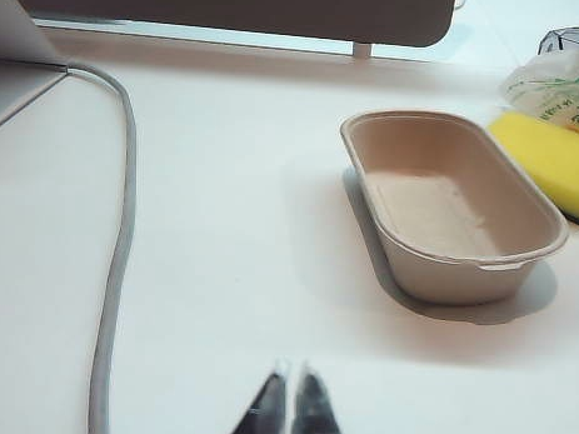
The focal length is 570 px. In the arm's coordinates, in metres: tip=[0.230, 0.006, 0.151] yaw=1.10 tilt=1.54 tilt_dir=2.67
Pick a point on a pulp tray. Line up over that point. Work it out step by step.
Pulp tray: pixel (455, 206)
Spot straight below the gripper: below the picture
Error right in the picture: about 0.092 m
Error up in the picture: about 0.270 m
Picture right, in the arm's axes = (cos(yaw), sin(yaw)) = (cos(1.10), sin(1.10)) = (0.454, 0.891)
Picture up, in the arm's axes = (-sin(yaw), cos(yaw)) = (-0.891, 0.454)
Move = error right * picture right + error up * picture up = 0.092 * (0.454, 0.891) + 0.270 * (-0.891, 0.454) = (-0.199, 0.205) m
Goal = tip + move = (0.230, 0.006) + (-0.199, 0.205) = (0.031, 0.211) m
Distance to move = sqrt((-0.199)^2 + 0.205^2) = 0.286 m
Already lined up (within 0.02 m)? 0.286 >= 0.02, so no
